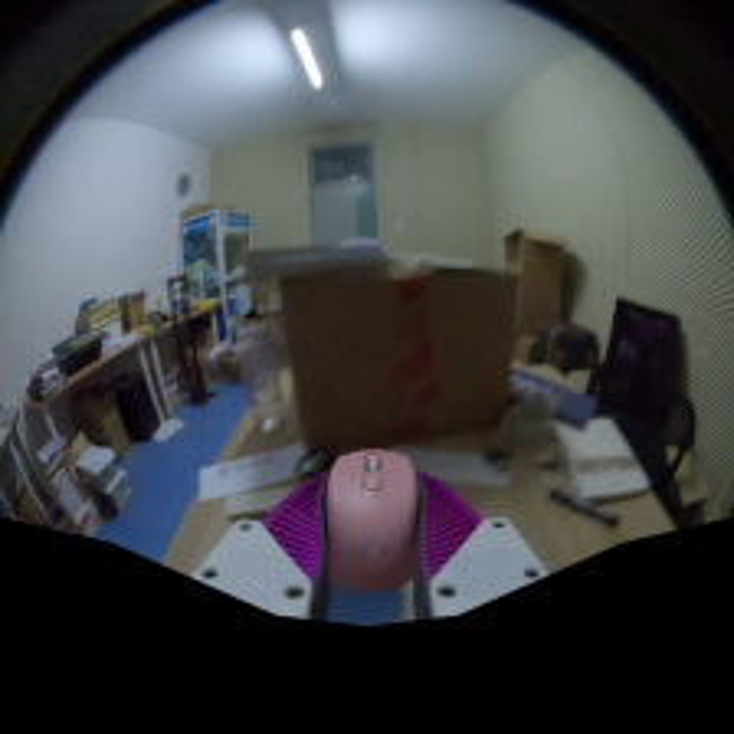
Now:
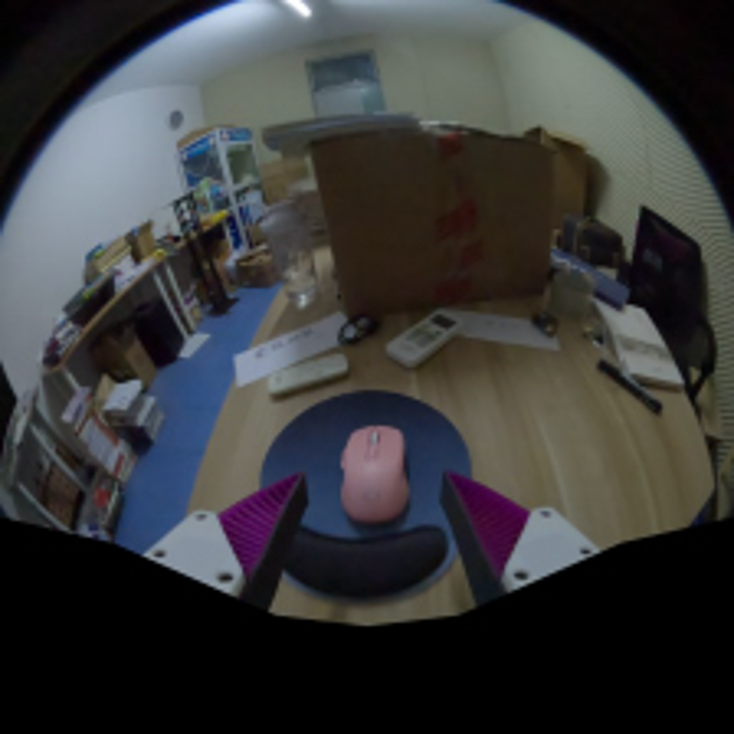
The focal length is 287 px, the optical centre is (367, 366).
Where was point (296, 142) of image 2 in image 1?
[269, 275]
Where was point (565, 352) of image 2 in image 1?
[515, 486]
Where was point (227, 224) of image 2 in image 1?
[214, 314]
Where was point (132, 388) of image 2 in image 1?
[105, 455]
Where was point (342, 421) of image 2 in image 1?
hidden
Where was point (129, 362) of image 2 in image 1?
[105, 428]
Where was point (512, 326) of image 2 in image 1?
[464, 463]
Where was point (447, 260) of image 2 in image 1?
[403, 402]
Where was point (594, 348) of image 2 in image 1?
[547, 480]
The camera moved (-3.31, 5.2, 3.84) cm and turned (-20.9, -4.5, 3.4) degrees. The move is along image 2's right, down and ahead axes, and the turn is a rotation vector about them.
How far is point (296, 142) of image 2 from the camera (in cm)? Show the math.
Match in image 1: (269, 275)
Lens distortion: too large to triangulate
Estimated depth: about 31.7 cm
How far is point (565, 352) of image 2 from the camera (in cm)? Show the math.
Match in image 1: (515, 486)
Lens distortion: too large to triangulate
Estimated depth: about 37.2 cm
